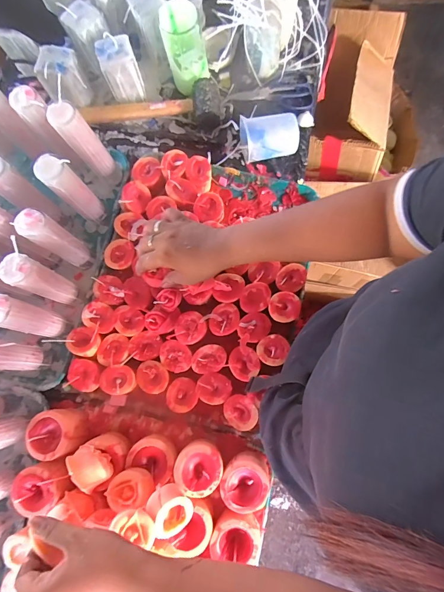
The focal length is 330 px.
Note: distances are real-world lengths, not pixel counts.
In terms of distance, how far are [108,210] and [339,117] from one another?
97.4 centimetres

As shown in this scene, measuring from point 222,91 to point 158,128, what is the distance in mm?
148

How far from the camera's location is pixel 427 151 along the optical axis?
1.353 m

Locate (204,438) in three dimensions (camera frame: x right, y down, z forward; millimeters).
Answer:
(-26, 227, 515)

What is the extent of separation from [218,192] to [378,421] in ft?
1.715

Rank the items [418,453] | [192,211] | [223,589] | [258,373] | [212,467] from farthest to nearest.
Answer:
[192,211]
[258,373]
[212,467]
[223,589]
[418,453]

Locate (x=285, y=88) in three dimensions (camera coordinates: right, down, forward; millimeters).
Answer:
(126, -400, 655)

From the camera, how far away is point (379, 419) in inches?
7.55

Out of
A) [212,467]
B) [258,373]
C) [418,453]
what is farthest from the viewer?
[258,373]

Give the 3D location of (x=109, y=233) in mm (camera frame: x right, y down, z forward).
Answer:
(-198, -109, 615)

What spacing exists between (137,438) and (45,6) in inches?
30.38

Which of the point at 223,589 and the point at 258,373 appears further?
the point at 258,373

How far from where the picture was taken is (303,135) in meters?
0.641

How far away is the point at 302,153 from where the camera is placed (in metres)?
0.641

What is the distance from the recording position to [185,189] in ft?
1.891

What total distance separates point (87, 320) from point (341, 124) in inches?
45.40

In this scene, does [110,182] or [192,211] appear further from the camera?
[110,182]

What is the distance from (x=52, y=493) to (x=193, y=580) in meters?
0.283

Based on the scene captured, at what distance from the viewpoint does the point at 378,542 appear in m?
0.161

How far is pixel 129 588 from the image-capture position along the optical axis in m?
0.277

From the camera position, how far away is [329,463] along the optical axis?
8.41 inches

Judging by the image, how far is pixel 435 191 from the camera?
260mm

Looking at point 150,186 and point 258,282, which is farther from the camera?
point 150,186
